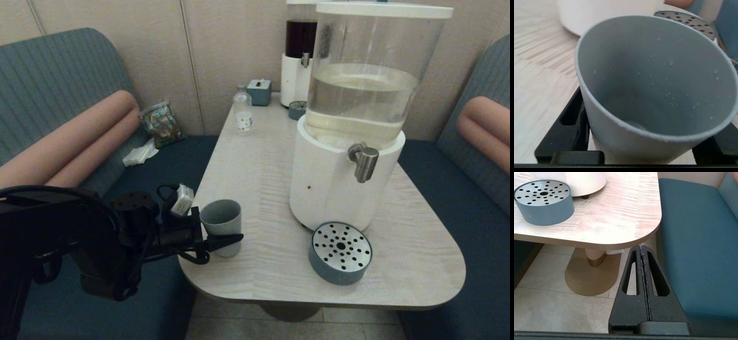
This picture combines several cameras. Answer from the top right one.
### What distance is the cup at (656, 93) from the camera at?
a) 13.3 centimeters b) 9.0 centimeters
a

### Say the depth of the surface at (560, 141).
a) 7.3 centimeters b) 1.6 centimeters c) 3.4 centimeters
a

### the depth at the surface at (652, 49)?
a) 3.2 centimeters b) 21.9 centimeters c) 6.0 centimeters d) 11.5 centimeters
d

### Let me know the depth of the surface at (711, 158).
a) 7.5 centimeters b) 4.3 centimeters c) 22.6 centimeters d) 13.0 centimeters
a

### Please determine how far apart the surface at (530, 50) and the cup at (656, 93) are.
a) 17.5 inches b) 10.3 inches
b

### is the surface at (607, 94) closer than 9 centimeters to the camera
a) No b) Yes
a

